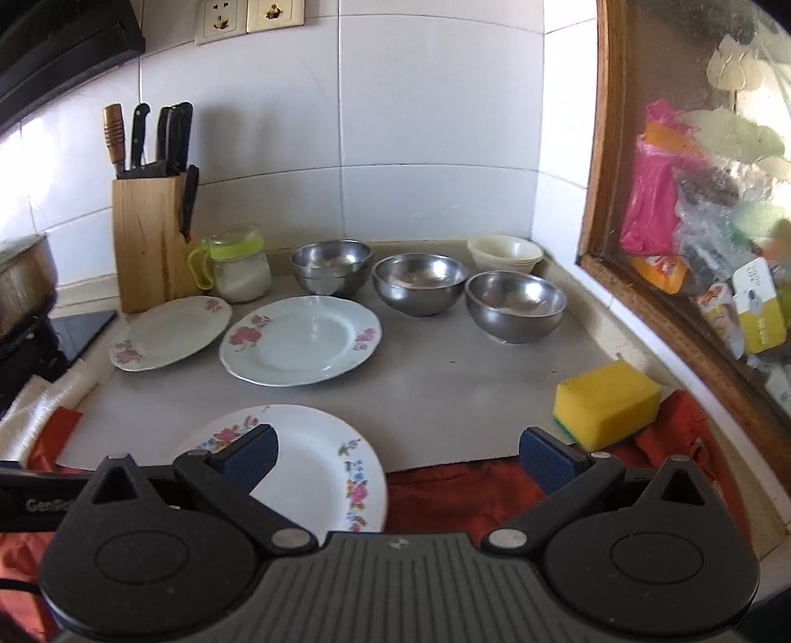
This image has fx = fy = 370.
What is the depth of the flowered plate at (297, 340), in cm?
40.4
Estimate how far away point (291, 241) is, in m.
0.562
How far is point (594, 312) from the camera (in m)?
0.409
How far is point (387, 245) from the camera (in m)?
0.577
